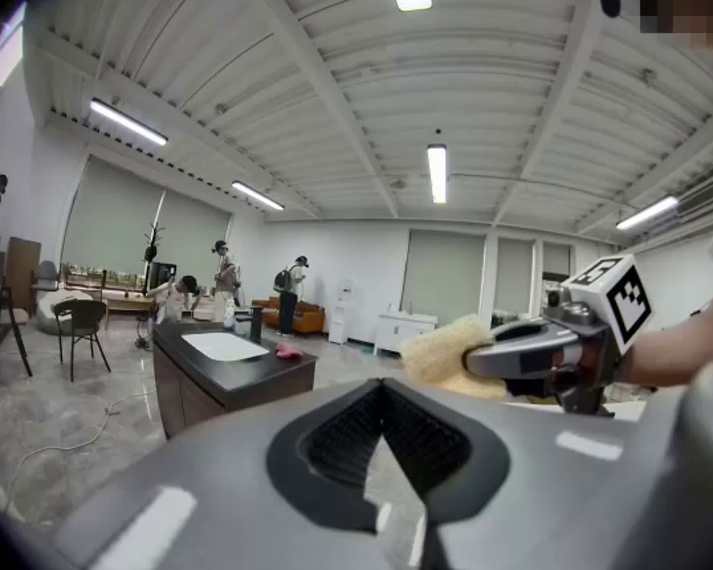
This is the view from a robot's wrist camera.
(1) Report the point-to-point distance between the cup at pixel <255, 324> and the spot at <464, 106>. (Unit: cm) Roughly is fine. Don't use digits.
Solution: two hundred thirty-eight centimetres
(2) Say whether the cup at pixel <255, 324> is located less than 200 centimetres from the camera that shot this. Write 1 for yes and 0 for no.
Solution: 1
(3) Which one is deeper in the image, the spot at <406, 252> or the spot at <224, 350>?
Solution: the spot at <406, 252>
(4) Where along the depth axis is the spot at <333, 261>, counting from the camera? (Unit: cm) Roughly is fine. Don't use digits.
Solution: four hundred forty-four centimetres
